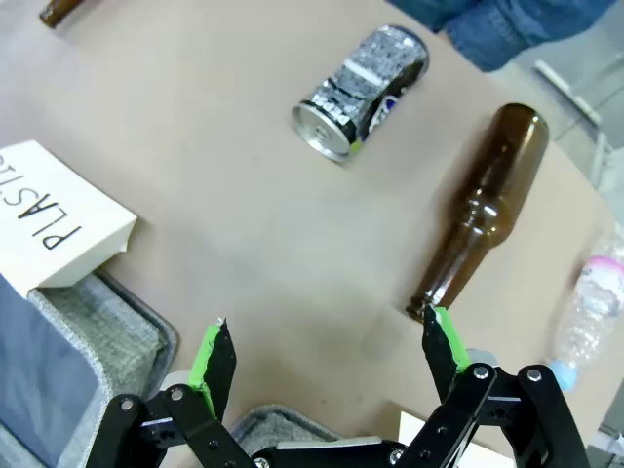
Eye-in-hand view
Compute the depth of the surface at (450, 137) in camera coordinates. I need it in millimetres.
278 millimetres.
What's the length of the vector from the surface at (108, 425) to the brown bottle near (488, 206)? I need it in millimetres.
244 millimetres.
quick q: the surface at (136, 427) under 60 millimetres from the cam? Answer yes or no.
No.
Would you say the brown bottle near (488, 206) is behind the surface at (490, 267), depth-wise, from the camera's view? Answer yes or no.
No.
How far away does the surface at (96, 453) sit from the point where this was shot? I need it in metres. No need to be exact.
0.07 metres.
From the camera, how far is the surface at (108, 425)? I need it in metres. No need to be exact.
0.08 metres.
